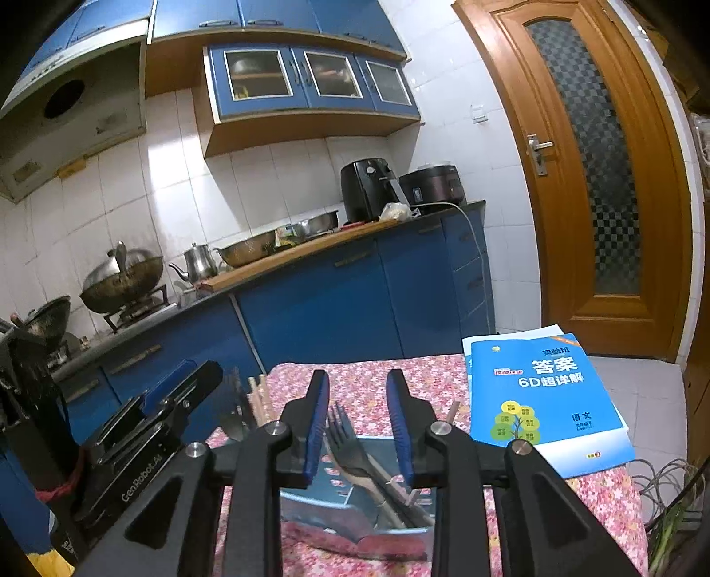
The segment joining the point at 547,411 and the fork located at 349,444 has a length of 24.0 centimetres.
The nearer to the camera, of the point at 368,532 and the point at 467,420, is the point at 368,532.
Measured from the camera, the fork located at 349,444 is 17.6 centimetres away.
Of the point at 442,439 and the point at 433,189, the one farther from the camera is the point at 433,189.
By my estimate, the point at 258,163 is 103.8 centimetres from the camera.
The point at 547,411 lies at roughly 24.4 centimetres from the camera.
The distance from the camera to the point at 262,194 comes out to 107.4 centimetres.
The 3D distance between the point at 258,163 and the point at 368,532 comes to 128.4 centimetres.
